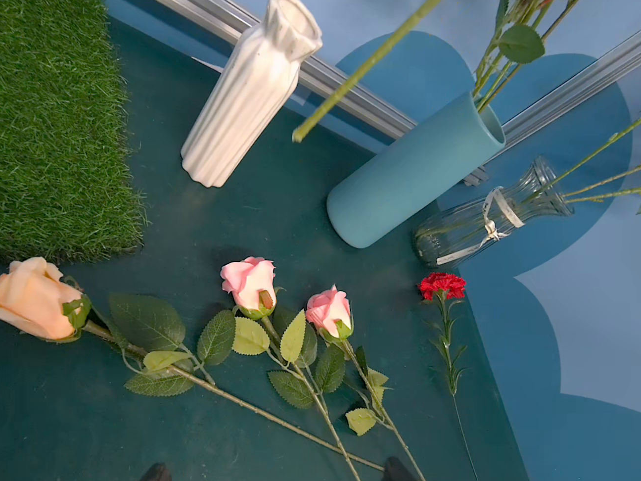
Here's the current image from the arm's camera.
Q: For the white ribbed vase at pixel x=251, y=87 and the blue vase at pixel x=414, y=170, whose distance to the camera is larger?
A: the blue vase
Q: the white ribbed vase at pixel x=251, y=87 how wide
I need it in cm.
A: 5.5cm
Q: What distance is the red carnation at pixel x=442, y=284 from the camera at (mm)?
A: 534mm
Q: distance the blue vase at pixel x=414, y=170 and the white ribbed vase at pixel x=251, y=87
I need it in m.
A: 0.218m
